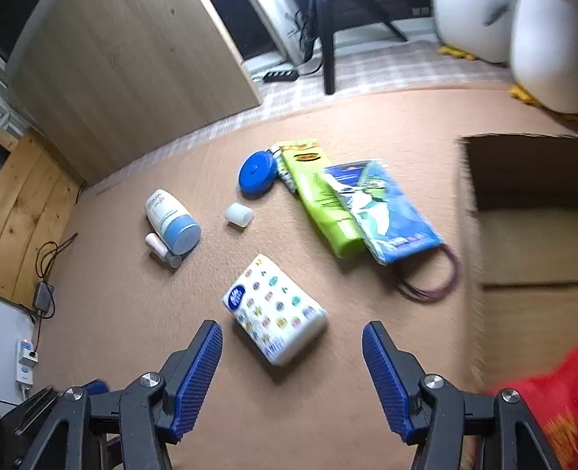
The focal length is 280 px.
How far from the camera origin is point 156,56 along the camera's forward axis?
336 millimetres

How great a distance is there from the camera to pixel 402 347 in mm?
169

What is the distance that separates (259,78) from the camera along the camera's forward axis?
0.443 meters

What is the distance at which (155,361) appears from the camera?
0.824 feet

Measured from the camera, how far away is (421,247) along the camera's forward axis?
0.596 ft

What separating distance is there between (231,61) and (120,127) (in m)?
0.278

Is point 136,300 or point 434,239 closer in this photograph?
point 434,239

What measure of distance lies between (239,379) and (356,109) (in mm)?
309

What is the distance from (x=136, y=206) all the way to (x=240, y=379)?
345 millimetres

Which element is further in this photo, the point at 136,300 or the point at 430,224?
the point at 136,300

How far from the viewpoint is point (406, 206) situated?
0.209m

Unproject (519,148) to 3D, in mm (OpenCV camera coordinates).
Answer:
(162, -65, 140)

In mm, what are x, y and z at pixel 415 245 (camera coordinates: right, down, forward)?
(89, 6, 183)

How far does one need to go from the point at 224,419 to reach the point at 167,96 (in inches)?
18.23

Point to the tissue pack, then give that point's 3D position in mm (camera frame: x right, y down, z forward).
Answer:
(274, 310), at (-10, 53, 192)

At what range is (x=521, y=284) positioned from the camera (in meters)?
0.144

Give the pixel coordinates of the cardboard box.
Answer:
(542, 251)

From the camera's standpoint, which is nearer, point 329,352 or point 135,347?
point 329,352

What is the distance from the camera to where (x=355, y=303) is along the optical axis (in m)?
0.199
